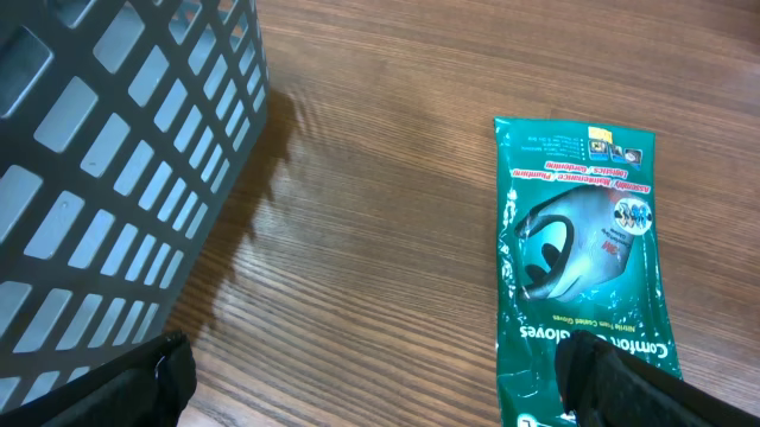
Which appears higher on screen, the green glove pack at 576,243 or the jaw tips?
The green glove pack at 576,243 is higher in the picture.

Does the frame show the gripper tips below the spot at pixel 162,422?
No.

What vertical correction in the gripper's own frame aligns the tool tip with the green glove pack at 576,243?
It's 8.1 cm down in the gripper's frame.

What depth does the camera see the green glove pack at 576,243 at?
30.3 cm or so.

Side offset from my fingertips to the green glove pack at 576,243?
I'd say 15.5 cm to the right.

